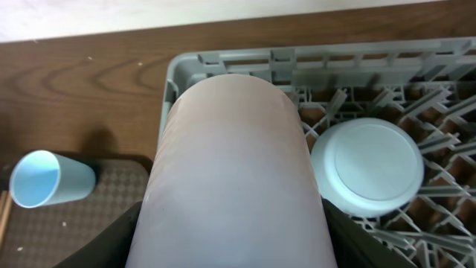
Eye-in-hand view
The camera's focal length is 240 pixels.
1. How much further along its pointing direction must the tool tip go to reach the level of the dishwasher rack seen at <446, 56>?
227 millimeters
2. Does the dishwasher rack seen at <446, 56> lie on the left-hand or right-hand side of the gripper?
Right
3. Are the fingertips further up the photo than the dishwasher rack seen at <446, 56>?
No
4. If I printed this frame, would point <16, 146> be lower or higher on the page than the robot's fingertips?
Higher
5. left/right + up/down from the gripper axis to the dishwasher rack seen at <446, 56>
249 millimeters right, then 36 millimeters up
